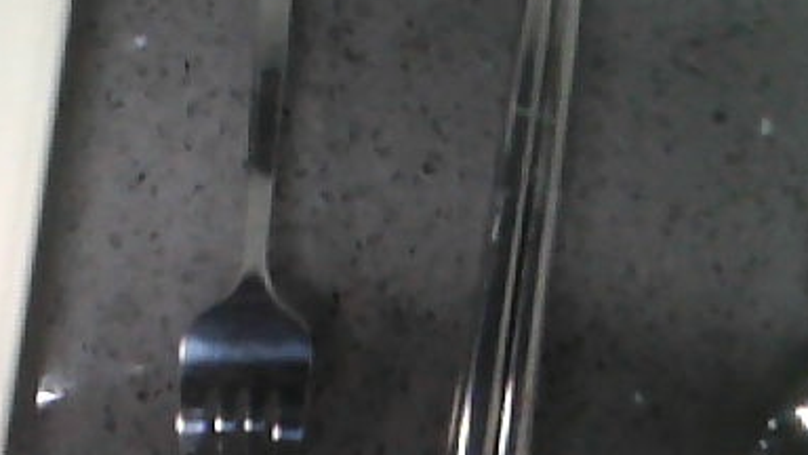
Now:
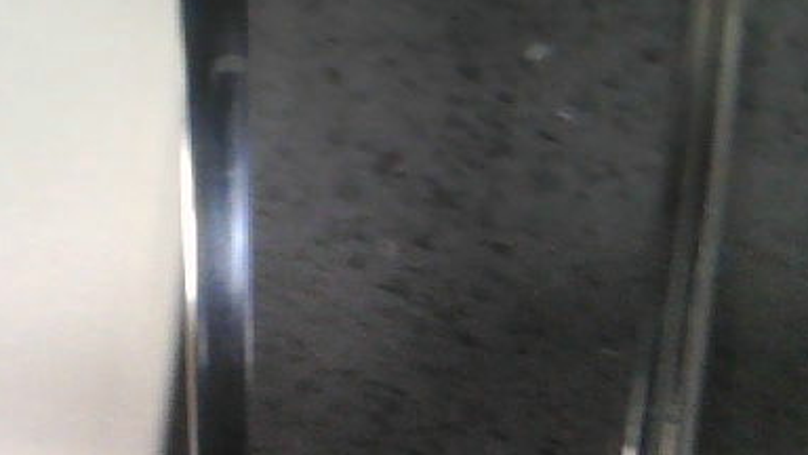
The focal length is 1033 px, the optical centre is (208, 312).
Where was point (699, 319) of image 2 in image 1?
[576, 30]
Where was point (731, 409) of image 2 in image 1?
[611, 120]
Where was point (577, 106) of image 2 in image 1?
out of view
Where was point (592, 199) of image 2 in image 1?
out of view
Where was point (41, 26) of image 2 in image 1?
out of view
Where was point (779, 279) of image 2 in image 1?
out of view
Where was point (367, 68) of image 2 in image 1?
out of view
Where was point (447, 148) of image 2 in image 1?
out of view
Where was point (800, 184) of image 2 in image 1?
out of view
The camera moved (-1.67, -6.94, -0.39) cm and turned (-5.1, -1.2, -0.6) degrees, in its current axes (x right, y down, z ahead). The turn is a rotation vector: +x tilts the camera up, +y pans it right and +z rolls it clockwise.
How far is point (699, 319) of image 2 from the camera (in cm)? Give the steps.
In image 1: (576, 30)
Lens distortion: small
With the camera's turn undone = (576, 30) rotated by (5.1, 1.2, 0.6) degrees = (615, -70)
Disparity in y = -70 - 319 = -389 px
Pixels from centre = -70 - 312 = -382 px
Depth = (focal length · move down - pixels from centre · move ahead) / disparity = (1033 · (-6.94) - (-382) · (-0.39)) / (-389) = (-7169.02 - 148.98) / (-389) = -7318 / (-389) = 18.8 cm
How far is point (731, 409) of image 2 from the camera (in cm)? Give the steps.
In image 1: (611, 120)
Lens distortion: small
With the camera's turn undone = (611, 120) rotated by (5.1, 1.2, 0.6) degrees = (647, 25)
Disparity in y = 25 - 409 = -384 px
Pixels from centre = 25 - 312 = -287 px
Depth = (focal length · move down - pixels from centre · move ahead) / disparity = (1033 · (-6.94) - (-287) · (-0.39)) / (-384) = (-7169.02 - 111.93) / (-384) = -7280.95 / (-384) = 19.0 cm
